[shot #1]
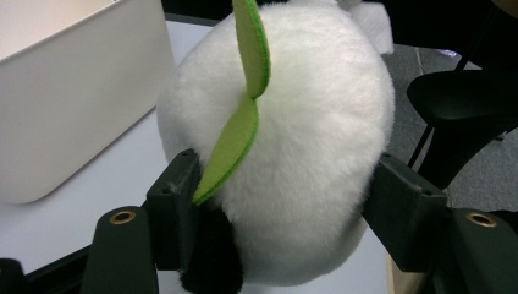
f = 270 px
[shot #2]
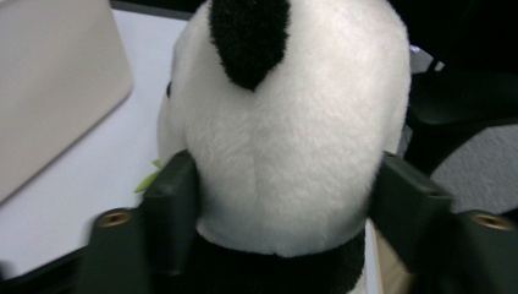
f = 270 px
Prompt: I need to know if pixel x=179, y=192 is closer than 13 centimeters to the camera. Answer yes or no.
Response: yes

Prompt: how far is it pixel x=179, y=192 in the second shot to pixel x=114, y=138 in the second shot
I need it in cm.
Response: 26 centimeters

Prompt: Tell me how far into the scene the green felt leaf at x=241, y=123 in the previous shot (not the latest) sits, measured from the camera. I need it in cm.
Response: 8 centimeters

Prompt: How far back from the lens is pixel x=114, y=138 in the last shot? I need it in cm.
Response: 29 centimeters

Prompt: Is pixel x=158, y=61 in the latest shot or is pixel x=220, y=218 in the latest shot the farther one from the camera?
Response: pixel x=158, y=61 in the latest shot

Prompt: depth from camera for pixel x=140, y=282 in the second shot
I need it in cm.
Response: 5 centimeters

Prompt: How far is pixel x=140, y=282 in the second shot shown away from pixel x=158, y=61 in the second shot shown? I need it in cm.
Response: 36 centimeters

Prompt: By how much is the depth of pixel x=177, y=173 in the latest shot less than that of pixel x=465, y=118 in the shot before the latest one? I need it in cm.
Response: 25 centimeters

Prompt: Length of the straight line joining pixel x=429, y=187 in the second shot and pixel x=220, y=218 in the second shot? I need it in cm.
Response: 6 centimeters

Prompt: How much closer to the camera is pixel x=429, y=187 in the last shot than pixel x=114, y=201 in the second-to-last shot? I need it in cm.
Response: 21 centimeters

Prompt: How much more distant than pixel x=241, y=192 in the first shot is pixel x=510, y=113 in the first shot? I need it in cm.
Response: 25 centimeters

